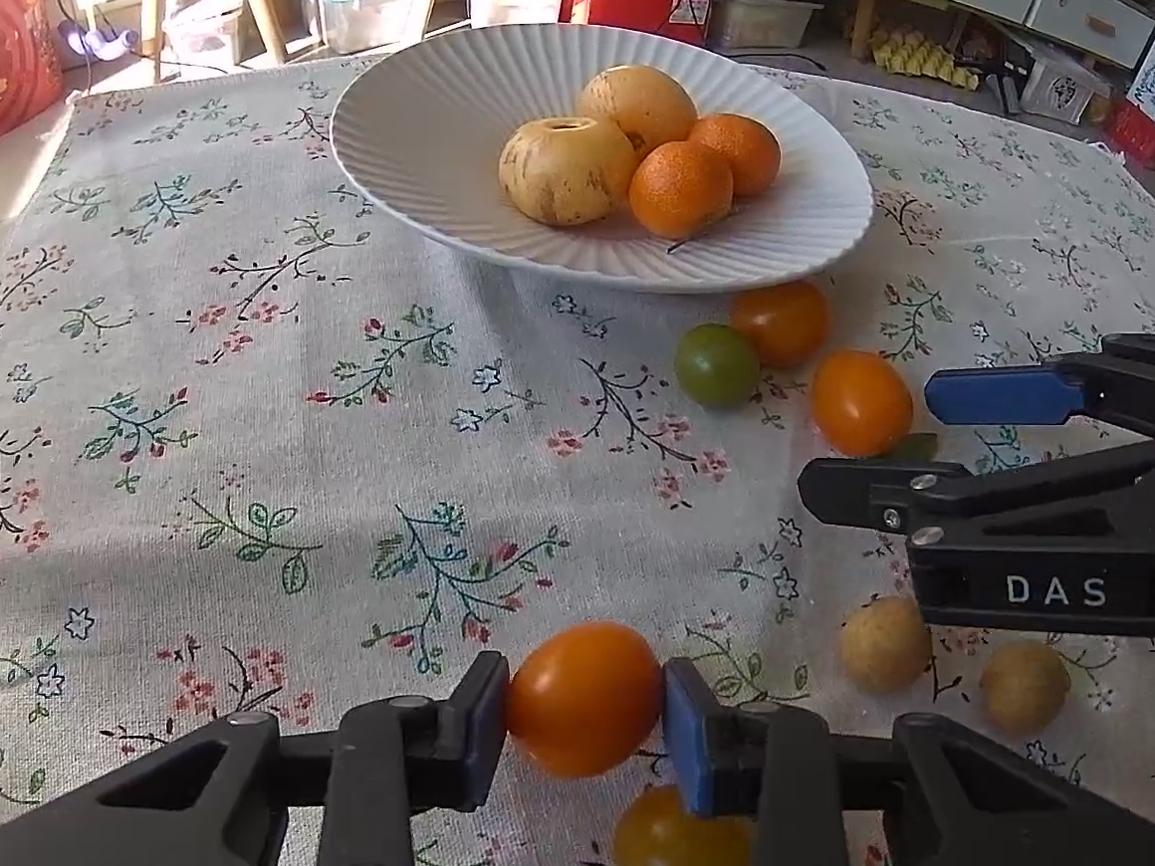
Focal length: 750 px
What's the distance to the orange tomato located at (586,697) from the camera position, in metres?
0.136 m

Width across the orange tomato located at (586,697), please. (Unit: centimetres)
3.2 cm

